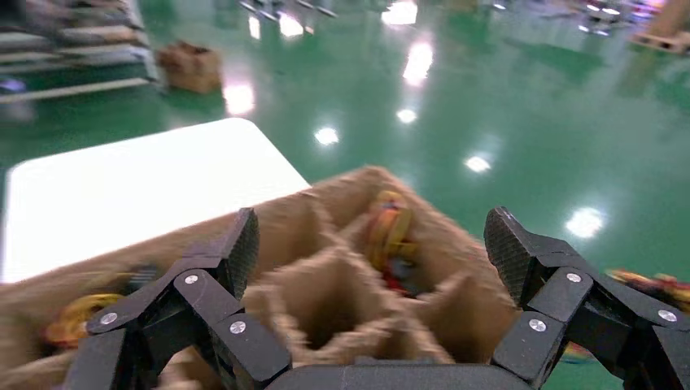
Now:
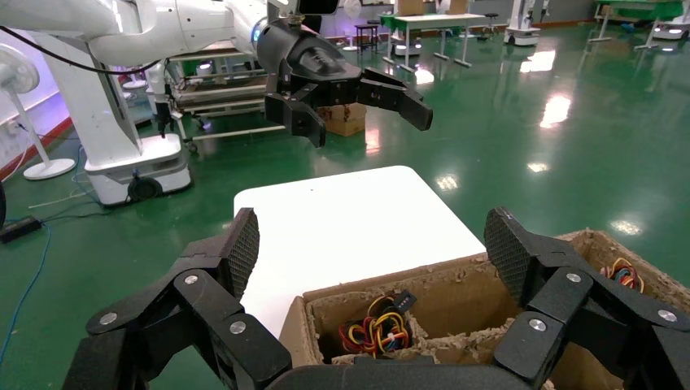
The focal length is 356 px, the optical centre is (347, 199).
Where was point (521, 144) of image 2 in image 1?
[388, 95]
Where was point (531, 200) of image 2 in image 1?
[393, 147]
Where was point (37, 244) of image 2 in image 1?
out of view
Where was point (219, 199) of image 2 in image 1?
hidden
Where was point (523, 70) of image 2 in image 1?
[385, 21]
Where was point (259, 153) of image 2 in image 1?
[97, 117]
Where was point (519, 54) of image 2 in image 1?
[382, 5]
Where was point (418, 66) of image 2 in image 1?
[281, 14]
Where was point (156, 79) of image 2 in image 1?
out of view
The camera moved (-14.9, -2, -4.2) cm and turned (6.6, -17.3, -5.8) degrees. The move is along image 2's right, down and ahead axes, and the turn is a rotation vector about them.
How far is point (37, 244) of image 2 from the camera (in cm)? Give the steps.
In image 1: out of view, so can't triangulate
Depth by eye ≈ 208.3 cm
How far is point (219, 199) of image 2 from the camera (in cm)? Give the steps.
In image 1: hidden, so can't triangulate
Depth by eye ≈ 242.7 cm
